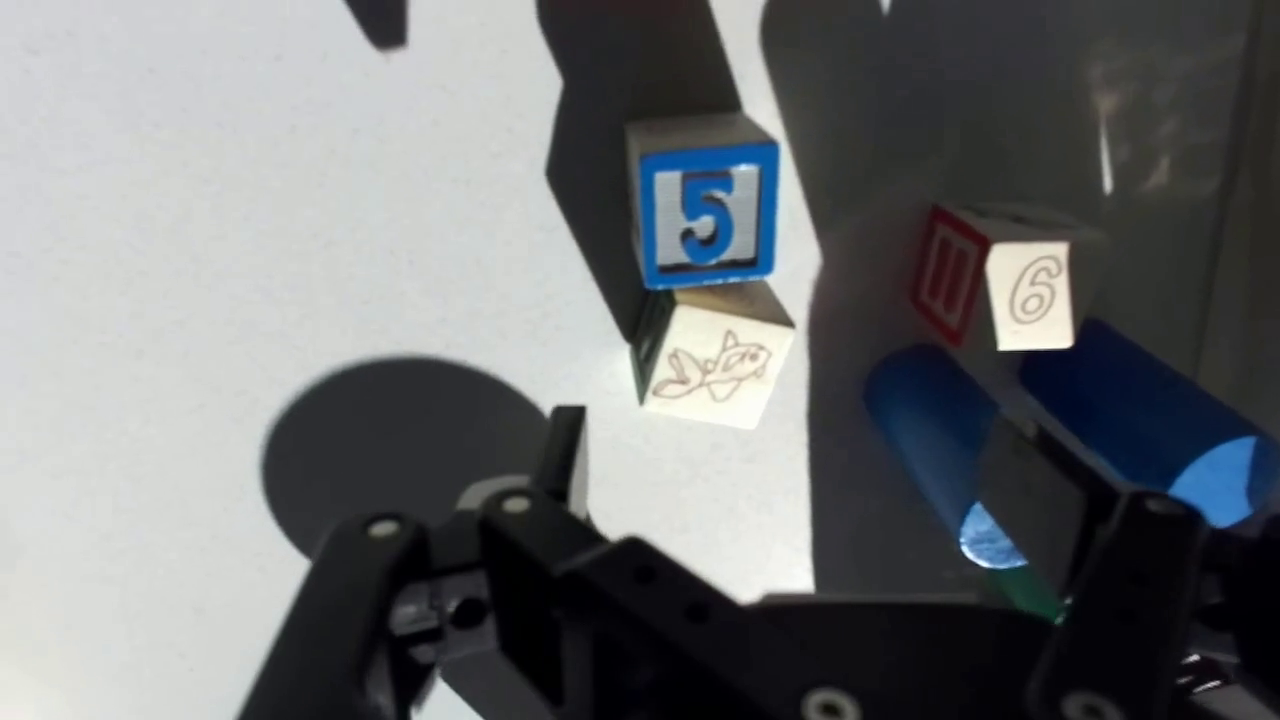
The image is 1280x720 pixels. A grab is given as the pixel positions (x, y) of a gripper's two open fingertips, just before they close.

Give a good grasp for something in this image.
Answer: [[872, 226], [1113, 218]]

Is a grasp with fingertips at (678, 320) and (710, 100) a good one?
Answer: No

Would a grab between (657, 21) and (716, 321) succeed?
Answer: No

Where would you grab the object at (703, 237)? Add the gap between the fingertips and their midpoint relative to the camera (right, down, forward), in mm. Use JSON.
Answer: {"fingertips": [[581, 197], [798, 176]], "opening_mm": 52, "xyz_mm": [11, -41, 173]}

